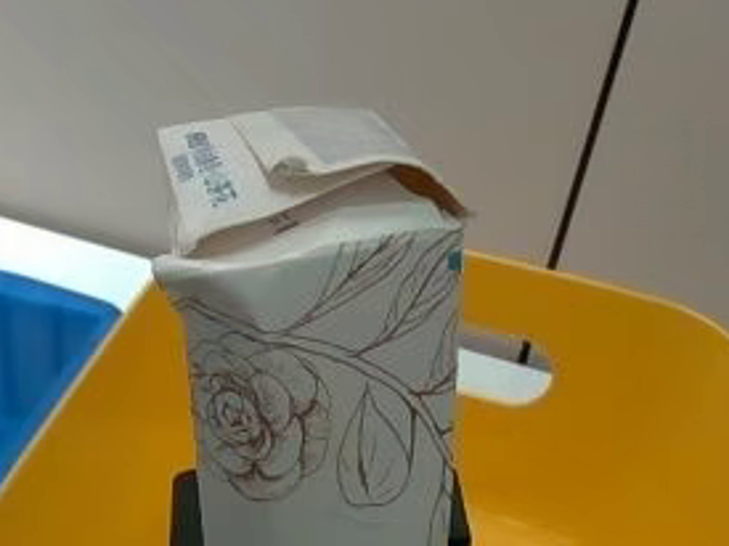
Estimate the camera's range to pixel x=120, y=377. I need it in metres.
The depth is 0.317 metres.
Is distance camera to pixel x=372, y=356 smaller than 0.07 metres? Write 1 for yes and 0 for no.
0
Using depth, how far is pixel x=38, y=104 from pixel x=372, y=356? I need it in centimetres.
Close to 42.6 centimetres.
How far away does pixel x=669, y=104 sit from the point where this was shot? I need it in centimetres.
The camera is 41.4 centimetres from pixel x=669, y=104.
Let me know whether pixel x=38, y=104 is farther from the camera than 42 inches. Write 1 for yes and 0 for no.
0
